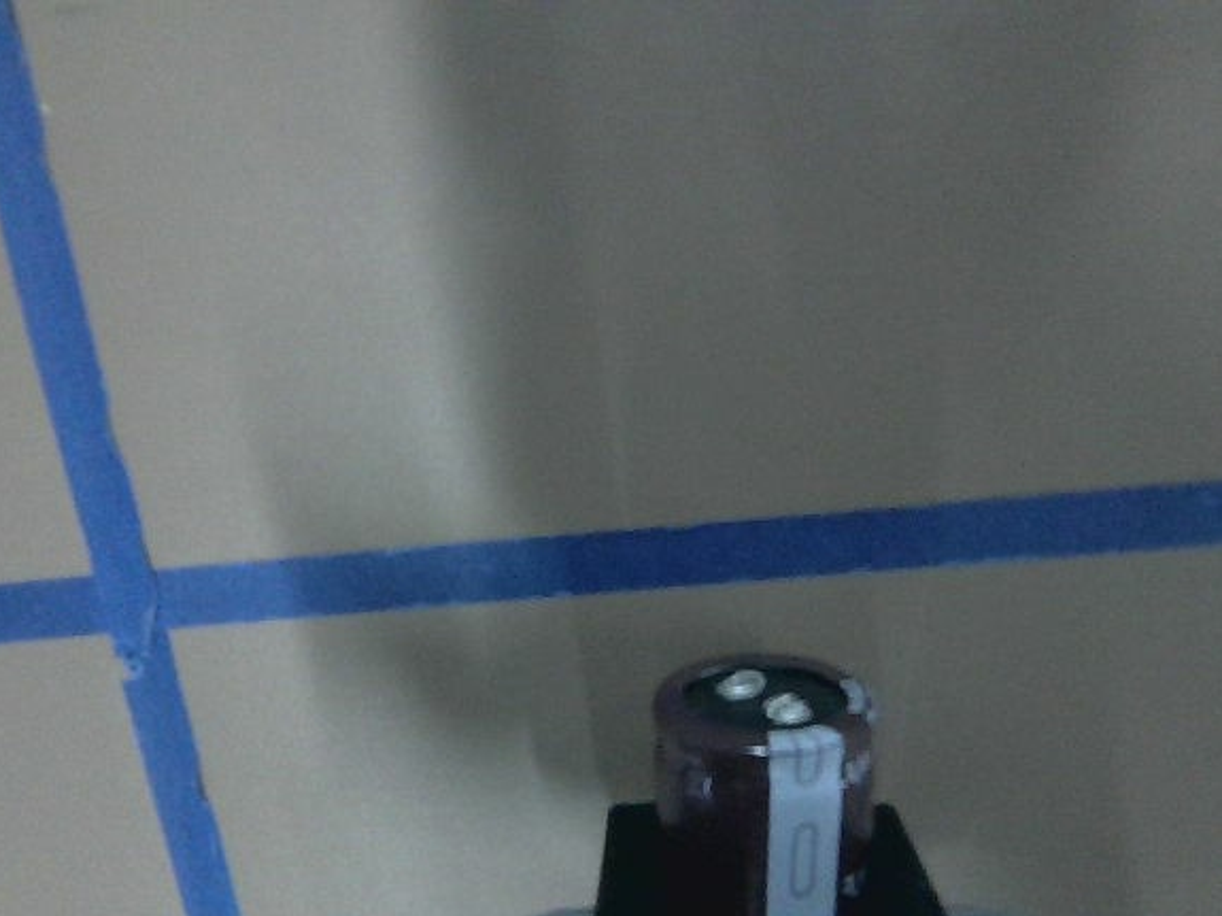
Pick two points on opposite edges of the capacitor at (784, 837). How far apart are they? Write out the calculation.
Physical size ≈ 2.8 cm
Opposite edges: (664, 837), (870, 837)
Apparent size = 870 − 664 = 206 px
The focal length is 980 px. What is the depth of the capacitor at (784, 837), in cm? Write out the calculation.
Distance from the camera = focal length × physical size / apparent size = 980 × 2.8 / 206 = 13.3 cm
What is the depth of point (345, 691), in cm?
15.9
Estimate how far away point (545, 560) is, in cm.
15.1
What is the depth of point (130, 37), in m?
0.136
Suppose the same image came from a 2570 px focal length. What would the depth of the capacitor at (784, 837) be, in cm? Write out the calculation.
Distance from the camera = focal length × physical size / apparent size = 2570 × 2.8 / 206 = 34.9 cm
